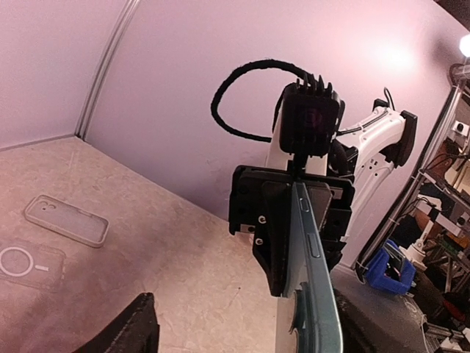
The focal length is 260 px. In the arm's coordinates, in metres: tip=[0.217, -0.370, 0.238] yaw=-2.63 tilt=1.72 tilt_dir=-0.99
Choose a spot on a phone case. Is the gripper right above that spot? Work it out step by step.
Phone case: at (51, 213)
Where the gripper would land: below the image
Error right in the image ≈ -0.253 m
Error up in the image ≈ 0.264 m
Image right, in the arm's axes = (cos(yaw), sin(yaw)) = (cos(-2.63), sin(-2.63)) = (-0.872, -0.490)
Image up, in the arm's axes = (-sin(yaw), cos(yaw)) = (0.490, -0.872)
Move = error right × image right + error up × image up = -0.253 × (-0.872, -0.490) + 0.264 × (0.490, -0.872) = (0.350, -0.106) m
Goal = tip + move = (0.217, -0.370) + (0.350, -0.106) = (0.567, -0.476) m
Distance to move = √(0.350² + (-0.106)²) = 0.366 m
Lined up (within 0.02 m)? 0.366 ≥ 0.02, so no
